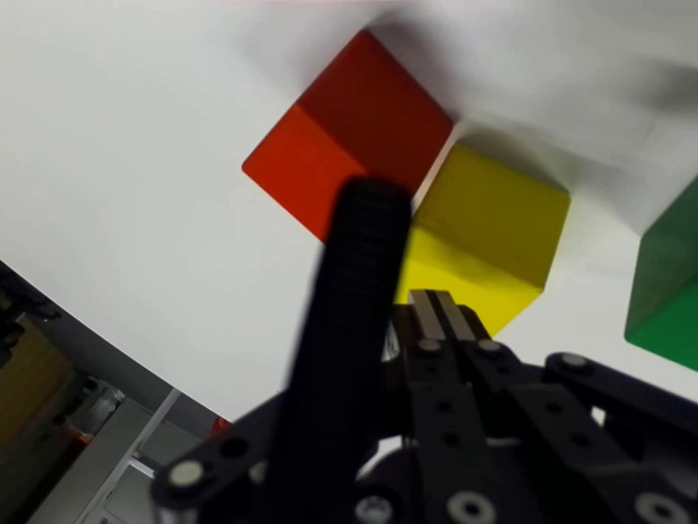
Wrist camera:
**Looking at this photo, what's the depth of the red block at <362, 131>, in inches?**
Roughly 6.6 in.

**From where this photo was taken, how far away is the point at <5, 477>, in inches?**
Roughly 206.4 in.

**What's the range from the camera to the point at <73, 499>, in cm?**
Maybe 534.7 cm.

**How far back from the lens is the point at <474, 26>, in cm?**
It's 16.4 cm away.

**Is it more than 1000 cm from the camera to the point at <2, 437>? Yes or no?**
No

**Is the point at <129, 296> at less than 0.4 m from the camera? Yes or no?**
No

